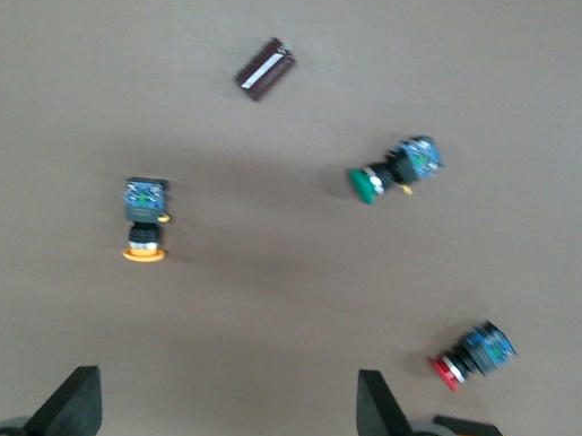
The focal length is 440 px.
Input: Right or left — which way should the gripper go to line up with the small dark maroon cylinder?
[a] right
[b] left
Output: a
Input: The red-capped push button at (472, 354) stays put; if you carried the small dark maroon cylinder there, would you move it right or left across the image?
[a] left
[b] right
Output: b
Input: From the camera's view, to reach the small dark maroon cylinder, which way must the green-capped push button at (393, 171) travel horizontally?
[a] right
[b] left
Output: b
